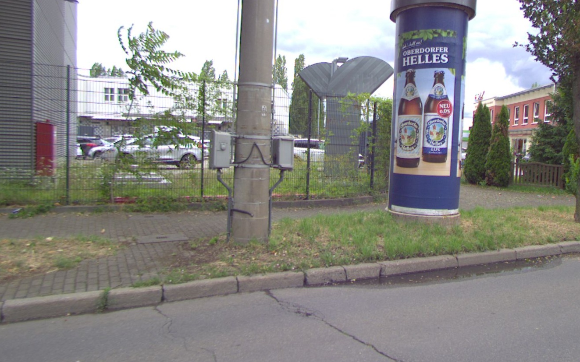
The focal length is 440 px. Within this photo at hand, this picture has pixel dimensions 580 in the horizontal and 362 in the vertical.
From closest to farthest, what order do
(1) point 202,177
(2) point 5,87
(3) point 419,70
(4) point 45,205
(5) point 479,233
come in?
1. (5) point 479,233
2. (3) point 419,70
3. (4) point 45,205
4. (1) point 202,177
5. (2) point 5,87

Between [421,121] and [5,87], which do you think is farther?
[5,87]

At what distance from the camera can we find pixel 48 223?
7472mm

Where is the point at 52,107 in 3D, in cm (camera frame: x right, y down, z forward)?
(-748, -225, 1437)

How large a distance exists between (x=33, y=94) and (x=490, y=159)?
15886mm

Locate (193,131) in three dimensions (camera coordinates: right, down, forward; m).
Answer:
(-2.04, -1.00, 9.41)

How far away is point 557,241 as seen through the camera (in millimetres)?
7185

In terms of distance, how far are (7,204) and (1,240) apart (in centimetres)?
246

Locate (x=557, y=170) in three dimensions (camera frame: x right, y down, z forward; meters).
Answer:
(10.52, -0.39, 16.30)

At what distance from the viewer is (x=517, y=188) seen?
16.5 meters

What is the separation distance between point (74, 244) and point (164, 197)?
3.19 m

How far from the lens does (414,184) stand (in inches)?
307

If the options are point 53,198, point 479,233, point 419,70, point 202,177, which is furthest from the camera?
point 202,177

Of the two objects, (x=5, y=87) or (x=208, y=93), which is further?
(x=5, y=87)

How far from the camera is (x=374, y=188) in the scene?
12.2 meters

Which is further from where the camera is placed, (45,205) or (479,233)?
(45,205)

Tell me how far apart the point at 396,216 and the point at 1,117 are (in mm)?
9196

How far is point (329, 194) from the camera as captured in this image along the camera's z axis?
36.1 ft

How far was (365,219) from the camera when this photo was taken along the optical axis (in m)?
7.78

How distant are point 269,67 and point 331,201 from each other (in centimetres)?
499

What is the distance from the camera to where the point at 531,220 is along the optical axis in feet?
27.7

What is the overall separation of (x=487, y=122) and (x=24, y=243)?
55.7 feet

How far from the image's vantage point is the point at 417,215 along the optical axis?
7745 mm
